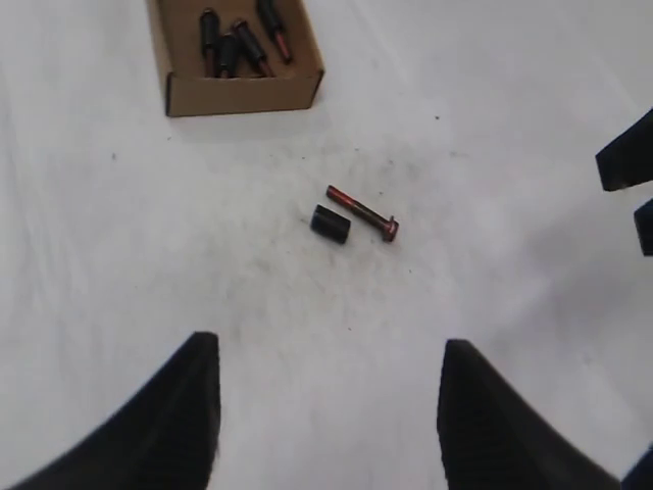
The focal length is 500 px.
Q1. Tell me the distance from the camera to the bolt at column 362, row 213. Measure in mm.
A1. 379 millimetres

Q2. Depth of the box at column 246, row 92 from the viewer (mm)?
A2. 385 millimetres

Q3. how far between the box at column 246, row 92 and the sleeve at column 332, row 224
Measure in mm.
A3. 123 millimetres

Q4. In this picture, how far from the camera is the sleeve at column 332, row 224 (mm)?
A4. 357 millimetres

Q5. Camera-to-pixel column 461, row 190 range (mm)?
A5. 445 millimetres

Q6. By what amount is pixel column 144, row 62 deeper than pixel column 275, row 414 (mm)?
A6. 102 millimetres

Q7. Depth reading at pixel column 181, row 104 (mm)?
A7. 375 millimetres

